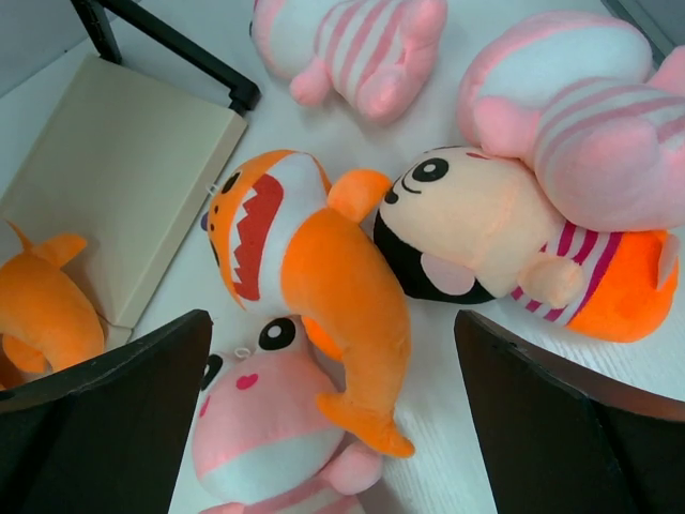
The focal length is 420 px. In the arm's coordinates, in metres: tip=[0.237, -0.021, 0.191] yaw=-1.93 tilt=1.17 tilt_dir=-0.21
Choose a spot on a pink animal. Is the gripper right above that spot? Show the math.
Pink animal: at (369, 50)
Spot straight below the gripper: (386, 338)
Offset right in the picture ~ -0.014 m
Offset up in the picture ~ 0.218 m
Picture right, in the arm's axes = (cos(yaw), sin(yaw)) = (cos(-1.93), sin(-1.93)) = (-0.352, -0.936)
Picture up, in the arm's axes = (-sin(yaw), cos(yaw)) = (0.936, -0.352)
Move = offset right * picture right + offset up * picture up = -0.014 * (-0.352, -0.936) + 0.218 * (0.936, -0.352) = (0.209, -0.064) m
Target = tip + move = (0.237, -0.021) + (0.209, -0.064) = (0.446, -0.085) m
Length of the move = sqrt(0.209**2 + (-0.064)**2) = 0.219 m
Lined up (within 0.02 m)? 0.219 >= 0.02, so no
